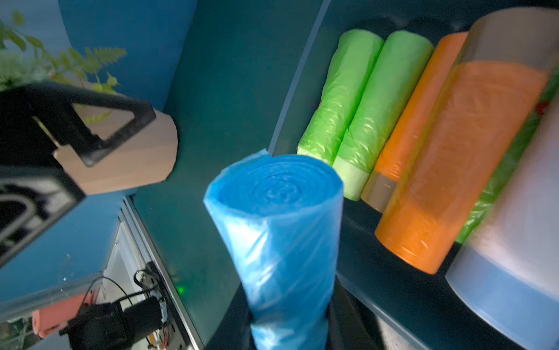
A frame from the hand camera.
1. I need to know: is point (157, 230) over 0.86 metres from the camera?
No
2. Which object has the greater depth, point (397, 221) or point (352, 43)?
Point (352, 43)
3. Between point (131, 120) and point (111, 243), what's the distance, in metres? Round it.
Roughly 0.68 metres
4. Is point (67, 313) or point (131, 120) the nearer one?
Point (131, 120)
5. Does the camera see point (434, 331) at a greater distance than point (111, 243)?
No
